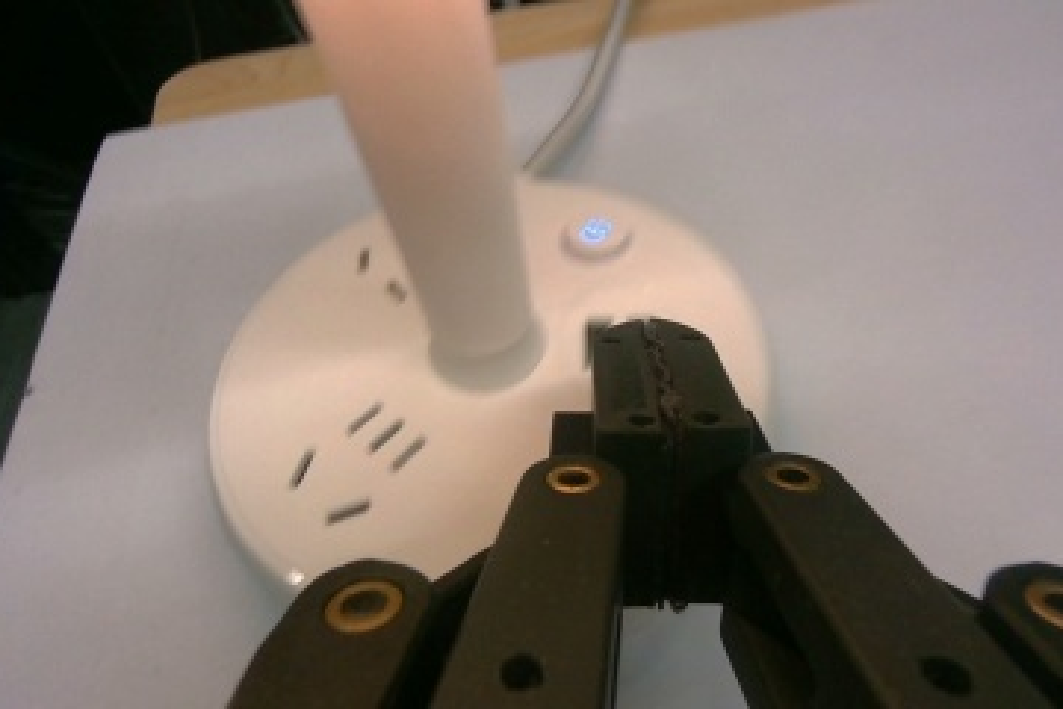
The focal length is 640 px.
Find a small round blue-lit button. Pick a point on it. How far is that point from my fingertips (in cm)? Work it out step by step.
Where the fingertips would meet: at (639, 397), depth ≈ 11.4 cm
Small round blue-lit button: at (594, 234), depth ≈ 15.4 cm
Forward = object depth − fingertip depth = 15.4 − 11.4 = 4.0 cm
Right of the fingertips ≈ -0.7 cm
Down from the fingertips ≈ -3.6 cm
Straight-line distance = √(forward² + right² + down²) = √(4.0² + (-0.7)² + (-3.6)²) = 5.4 cm
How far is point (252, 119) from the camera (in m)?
0.252
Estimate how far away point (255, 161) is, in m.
0.234
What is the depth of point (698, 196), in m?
0.211
